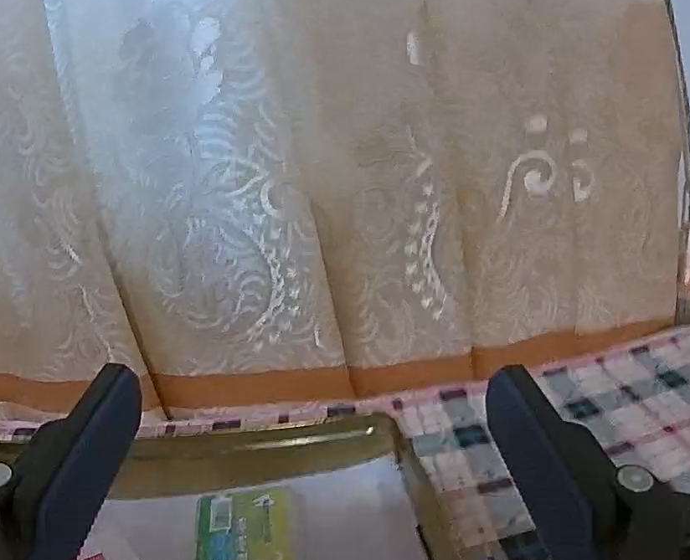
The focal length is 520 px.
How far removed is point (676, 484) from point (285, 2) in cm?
38.8

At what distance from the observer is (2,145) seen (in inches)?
11.82

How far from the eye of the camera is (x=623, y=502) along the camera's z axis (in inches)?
2.66

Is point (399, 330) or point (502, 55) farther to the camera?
point (399, 330)

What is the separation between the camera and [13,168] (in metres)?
0.306

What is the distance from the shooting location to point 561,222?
1.173 ft

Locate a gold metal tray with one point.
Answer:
(415, 480)

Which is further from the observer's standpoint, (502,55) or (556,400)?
(556,400)

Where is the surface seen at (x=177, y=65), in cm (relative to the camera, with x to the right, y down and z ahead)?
(-11.0, -14.1, 30.6)

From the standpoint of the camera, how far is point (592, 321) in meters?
0.393

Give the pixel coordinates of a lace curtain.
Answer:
[181,74]

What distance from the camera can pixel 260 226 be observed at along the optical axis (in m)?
0.343

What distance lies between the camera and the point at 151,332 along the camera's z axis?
374 millimetres

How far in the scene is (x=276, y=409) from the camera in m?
0.377

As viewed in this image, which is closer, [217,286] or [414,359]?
[217,286]

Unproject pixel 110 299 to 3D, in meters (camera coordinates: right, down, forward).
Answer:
(-0.172, 0.017, 0.354)

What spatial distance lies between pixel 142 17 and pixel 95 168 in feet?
0.374

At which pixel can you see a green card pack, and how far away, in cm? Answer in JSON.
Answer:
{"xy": [244, 542], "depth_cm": 20.5}

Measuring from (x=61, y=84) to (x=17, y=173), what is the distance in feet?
0.237

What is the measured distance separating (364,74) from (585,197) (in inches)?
7.39
